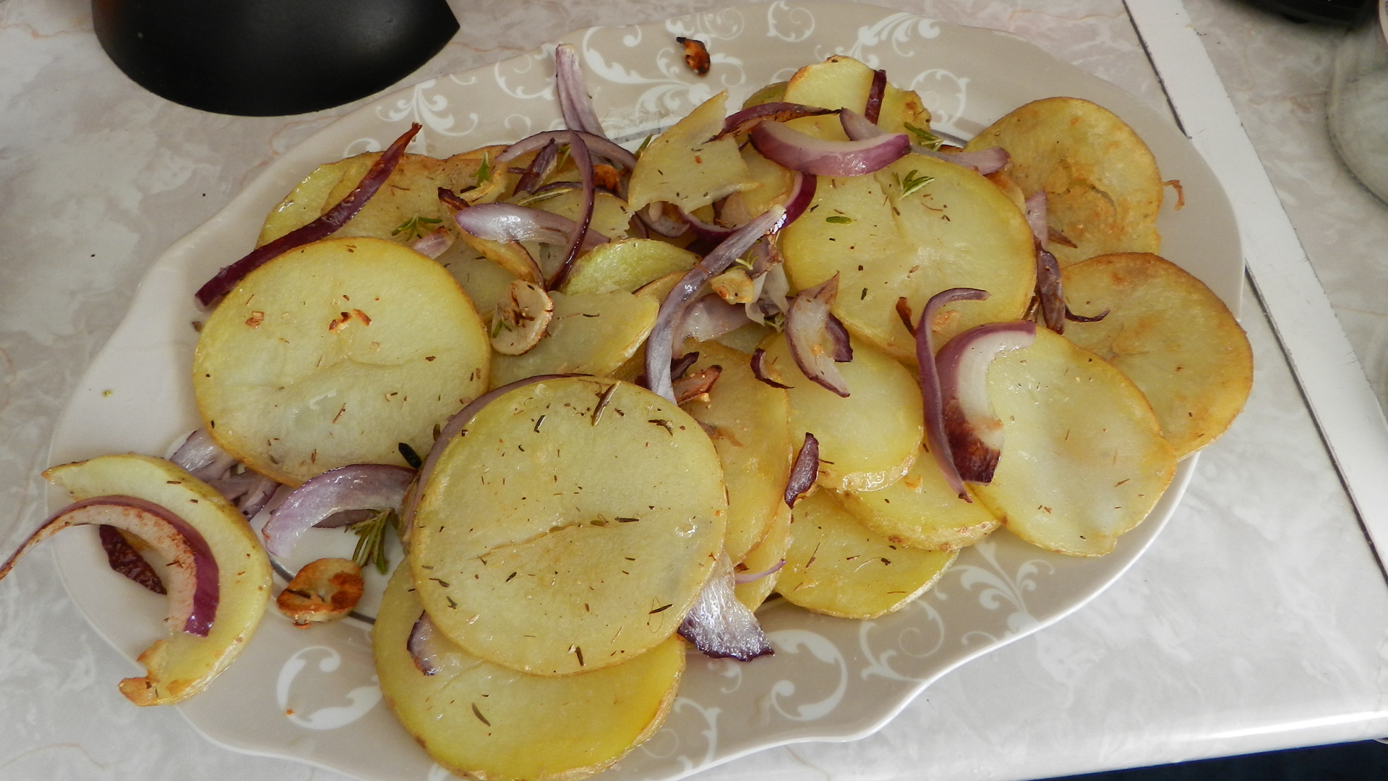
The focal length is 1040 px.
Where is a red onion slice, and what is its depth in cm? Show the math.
Location: (312, 228)
Edges: (202, 303), (418, 131)
Span in the image = sqrt((418 - 202)^2 + (303 - 131)^2) = 276 px
Real span: about 6.4 cm
Depth = focal length * real span / span in the image = 1040 * 6.4 / 276 = 24.1 cm
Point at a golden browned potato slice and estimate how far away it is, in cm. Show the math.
Location: (570, 526)
Edges: (431, 612), (708, 440)
Span in the image = sqrt((708 - 431)^2 + (612 - 440)^2) = 326 px
Real span: about 6.2 cm
Depth = focal length * real span / span in the image = 1040 * 6.2 / 326 = 19.8 cm
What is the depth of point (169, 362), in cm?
23.7
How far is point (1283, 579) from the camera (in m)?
0.250
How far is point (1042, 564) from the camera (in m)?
0.220
